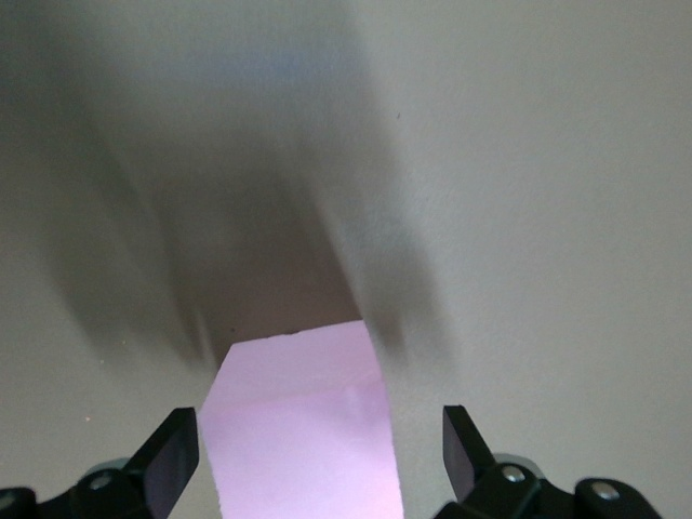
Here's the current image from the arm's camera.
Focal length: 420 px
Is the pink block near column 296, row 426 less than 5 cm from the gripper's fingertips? Yes
